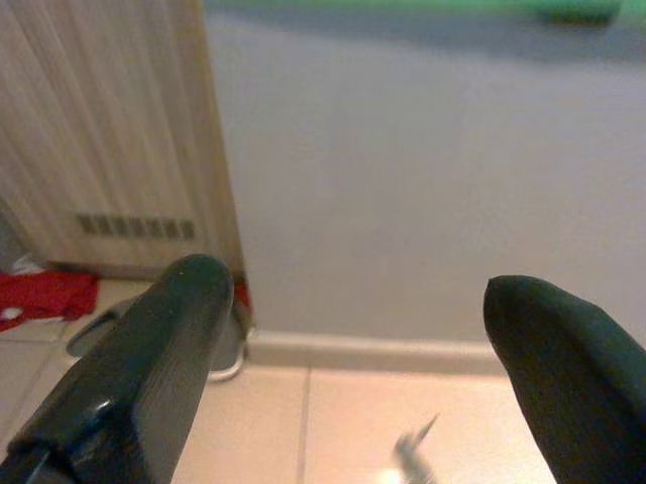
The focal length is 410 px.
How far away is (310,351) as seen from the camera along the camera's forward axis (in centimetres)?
81.4

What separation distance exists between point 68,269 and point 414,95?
87.2 centimetres

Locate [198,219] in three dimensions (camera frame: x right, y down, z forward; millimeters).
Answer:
(-256, -44, 818)

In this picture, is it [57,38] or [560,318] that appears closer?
[560,318]

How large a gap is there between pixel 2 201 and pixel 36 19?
0.409m

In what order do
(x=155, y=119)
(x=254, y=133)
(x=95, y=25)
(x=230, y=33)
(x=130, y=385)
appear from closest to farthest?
(x=130, y=385), (x=230, y=33), (x=254, y=133), (x=95, y=25), (x=155, y=119)

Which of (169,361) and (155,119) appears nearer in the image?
(169,361)

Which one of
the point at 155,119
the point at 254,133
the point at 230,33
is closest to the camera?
the point at 230,33

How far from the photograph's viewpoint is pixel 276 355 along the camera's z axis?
2.717 feet

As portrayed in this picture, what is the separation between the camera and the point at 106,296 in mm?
930

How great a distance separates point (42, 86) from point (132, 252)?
0.365 meters

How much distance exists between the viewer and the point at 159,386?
0.063 metres

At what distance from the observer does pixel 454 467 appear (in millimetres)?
720

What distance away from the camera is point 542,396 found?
80 millimetres

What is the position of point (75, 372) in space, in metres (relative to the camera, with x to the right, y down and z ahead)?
(-0.037, 0.019, 0.060)

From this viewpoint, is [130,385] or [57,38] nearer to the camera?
[130,385]

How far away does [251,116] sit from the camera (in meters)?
0.483

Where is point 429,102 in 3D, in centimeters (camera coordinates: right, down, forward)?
(11.4, -15.5, 45.6)

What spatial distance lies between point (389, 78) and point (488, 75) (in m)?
0.104

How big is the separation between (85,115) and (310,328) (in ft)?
1.775

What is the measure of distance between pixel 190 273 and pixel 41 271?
1.035 m

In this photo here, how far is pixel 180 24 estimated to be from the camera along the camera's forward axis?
0.566 metres

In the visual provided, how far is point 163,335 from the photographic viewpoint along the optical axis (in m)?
0.066
